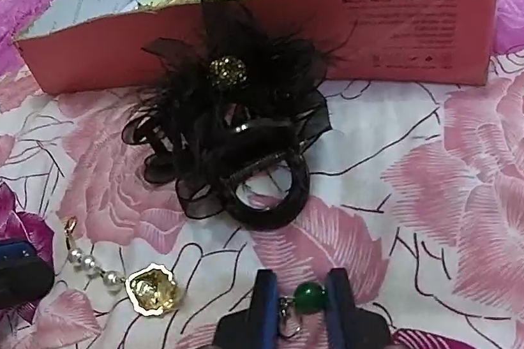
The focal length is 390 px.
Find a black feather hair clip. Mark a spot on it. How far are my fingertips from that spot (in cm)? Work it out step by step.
Where the fingertips would meet: pixel (301, 292), depth ≈ 12.9 cm
Black feather hair clip: pixel (234, 111), depth ≈ 12.5 cm
Forward = object depth − fingertip depth = 12.5 − 12.9 = -0.4 cm
Right of the fingertips ≈ -2.2 cm
Down from the fingertips ≈ -6.0 cm
Total distance = √(forward² + right² + down²) = √((-0.4)² + (-2.2)² + (-6.0)²) = 6.4 cm
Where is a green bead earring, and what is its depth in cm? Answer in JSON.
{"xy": [312, 294], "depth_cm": 10.6}
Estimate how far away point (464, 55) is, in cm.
14.7
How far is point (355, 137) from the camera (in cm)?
14.7
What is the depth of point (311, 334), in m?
0.102
